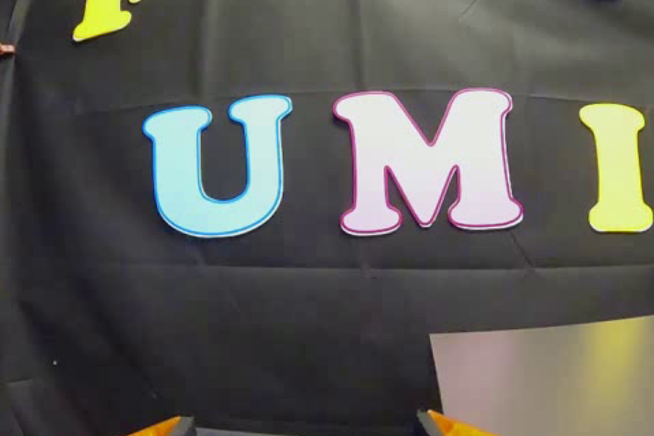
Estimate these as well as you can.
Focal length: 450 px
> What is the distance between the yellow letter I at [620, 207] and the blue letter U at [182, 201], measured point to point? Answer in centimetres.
89.8 centimeters
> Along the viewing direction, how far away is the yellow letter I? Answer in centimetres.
74.5 centimeters
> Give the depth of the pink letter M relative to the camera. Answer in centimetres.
80.2 centimeters
